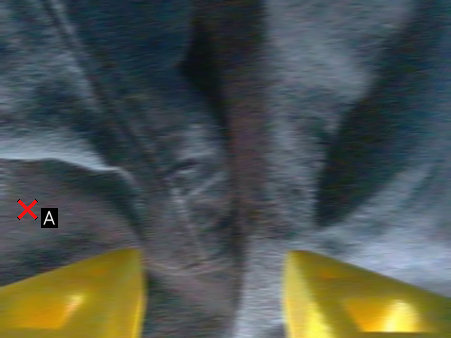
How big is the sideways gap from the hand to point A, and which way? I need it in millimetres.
For point A: 40 mm to the left.
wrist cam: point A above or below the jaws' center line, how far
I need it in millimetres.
Nudge it 15 mm up.
